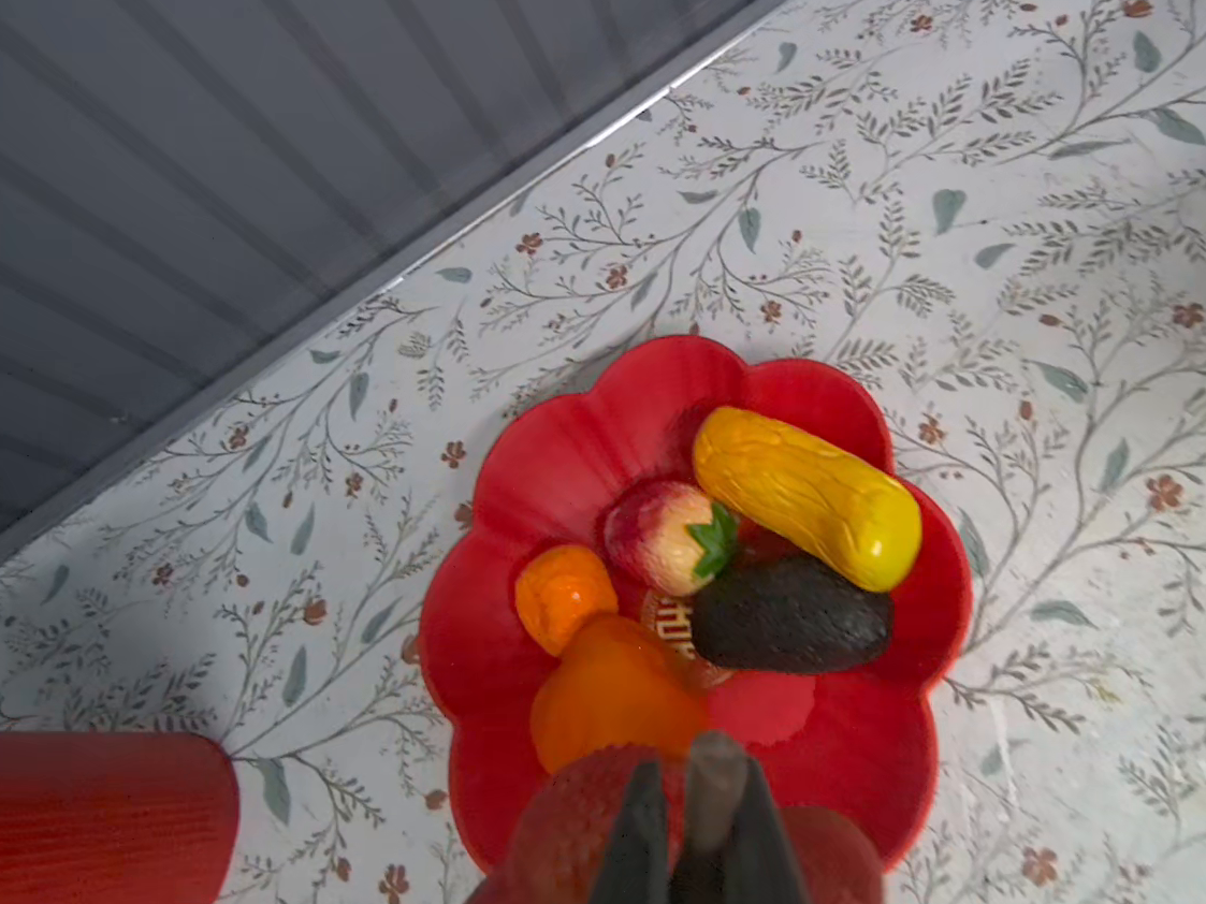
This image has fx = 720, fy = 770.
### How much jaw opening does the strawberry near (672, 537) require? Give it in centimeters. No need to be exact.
6 centimeters wide.

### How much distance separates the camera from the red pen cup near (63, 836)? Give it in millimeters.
I'd say 313 millimeters.

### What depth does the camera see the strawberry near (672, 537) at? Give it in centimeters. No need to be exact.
Depth: 34 centimeters.

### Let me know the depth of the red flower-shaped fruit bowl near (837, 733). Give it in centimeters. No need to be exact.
The depth is 32 centimeters.

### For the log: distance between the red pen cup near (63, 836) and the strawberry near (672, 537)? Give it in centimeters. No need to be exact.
Straight line: 29 centimeters.

